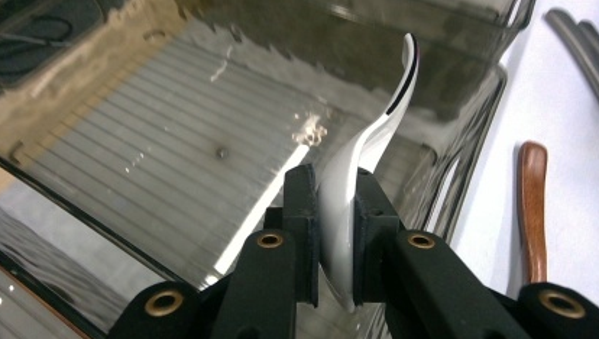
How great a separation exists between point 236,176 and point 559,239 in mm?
202

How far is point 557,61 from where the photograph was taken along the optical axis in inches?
10.17

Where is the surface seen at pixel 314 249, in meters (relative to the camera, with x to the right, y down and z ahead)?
(0.004, 0.020, 0.078)

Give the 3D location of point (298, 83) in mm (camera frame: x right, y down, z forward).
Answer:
(-1, -65, 238)

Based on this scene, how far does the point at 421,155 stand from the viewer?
0.699ft

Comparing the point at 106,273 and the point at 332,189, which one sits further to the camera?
the point at 106,273

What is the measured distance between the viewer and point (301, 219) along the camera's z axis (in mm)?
77

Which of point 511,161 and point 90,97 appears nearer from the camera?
point 511,161

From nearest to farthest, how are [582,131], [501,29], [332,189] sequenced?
[332,189]
[501,29]
[582,131]

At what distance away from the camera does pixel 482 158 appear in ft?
0.70

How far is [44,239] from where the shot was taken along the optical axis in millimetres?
184

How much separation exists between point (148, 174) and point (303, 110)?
0.11 meters

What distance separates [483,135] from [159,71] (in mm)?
229

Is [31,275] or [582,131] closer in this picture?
[31,275]

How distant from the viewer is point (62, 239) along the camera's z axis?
18.4 cm

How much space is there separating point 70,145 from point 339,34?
0.639 feet

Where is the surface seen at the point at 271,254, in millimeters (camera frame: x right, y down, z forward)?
(-6, 18, 66)

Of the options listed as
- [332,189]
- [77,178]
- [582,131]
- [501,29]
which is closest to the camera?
[332,189]

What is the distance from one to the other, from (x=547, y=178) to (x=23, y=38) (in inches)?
13.70

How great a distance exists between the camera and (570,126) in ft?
0.75

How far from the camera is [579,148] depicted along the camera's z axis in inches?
8.61

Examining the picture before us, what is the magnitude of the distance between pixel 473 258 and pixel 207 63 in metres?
0.23

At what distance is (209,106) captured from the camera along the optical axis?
23.0 cm
